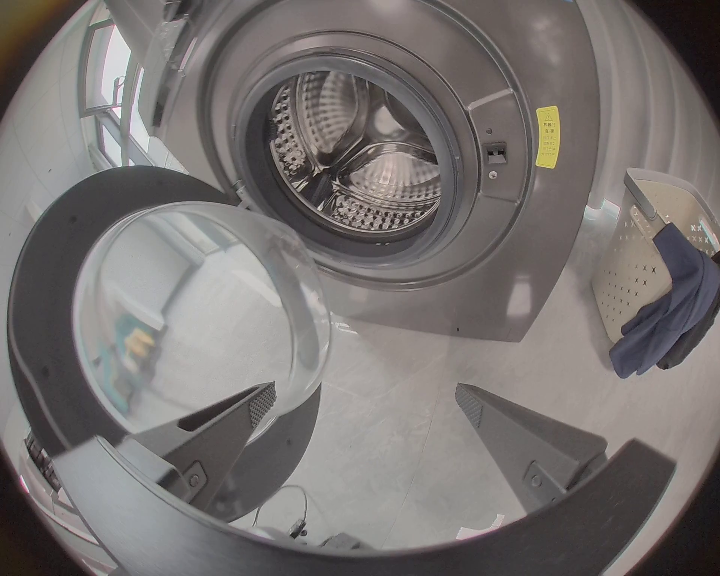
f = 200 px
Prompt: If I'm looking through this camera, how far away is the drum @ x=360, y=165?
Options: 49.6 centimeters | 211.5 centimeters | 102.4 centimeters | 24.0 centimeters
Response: 49.6 centimeters

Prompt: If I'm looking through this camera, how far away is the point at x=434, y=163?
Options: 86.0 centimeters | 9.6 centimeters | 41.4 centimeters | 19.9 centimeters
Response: 41.4 centimeters

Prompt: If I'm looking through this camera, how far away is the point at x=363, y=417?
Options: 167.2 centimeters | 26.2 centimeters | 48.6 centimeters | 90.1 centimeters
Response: 48.6 centimeters

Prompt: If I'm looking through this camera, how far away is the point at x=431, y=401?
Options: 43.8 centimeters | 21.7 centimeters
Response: 43.8 centimeters

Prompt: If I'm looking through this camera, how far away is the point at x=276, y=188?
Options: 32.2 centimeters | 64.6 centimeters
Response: 32.2 centimeters

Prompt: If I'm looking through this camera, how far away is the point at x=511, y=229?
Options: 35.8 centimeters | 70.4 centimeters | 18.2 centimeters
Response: 18.2 centimeters

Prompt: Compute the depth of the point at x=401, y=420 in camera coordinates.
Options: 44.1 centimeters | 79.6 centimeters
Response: 44.1 centimeters

